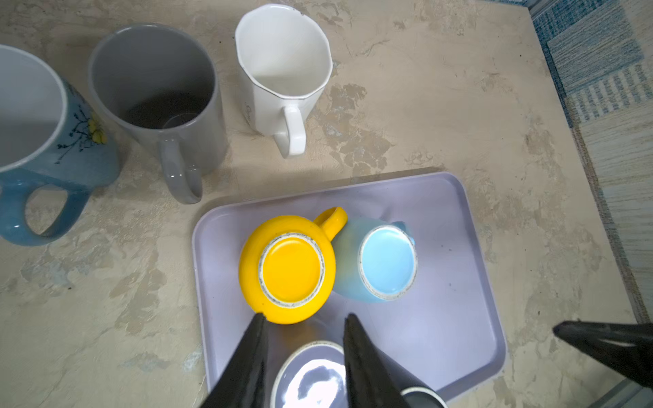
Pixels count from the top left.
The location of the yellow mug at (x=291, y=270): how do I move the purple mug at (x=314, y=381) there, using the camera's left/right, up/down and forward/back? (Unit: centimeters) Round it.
left by 2 centimetres / up by 8 centimetres / back by 0 centimetres
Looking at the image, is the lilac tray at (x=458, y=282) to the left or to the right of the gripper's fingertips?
right
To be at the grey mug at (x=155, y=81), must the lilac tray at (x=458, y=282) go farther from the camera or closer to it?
closer
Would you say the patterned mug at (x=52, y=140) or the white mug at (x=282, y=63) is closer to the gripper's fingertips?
the patterned mug
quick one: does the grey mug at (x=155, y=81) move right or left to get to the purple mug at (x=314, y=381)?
right
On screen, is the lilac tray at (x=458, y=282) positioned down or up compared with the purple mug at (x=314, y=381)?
up
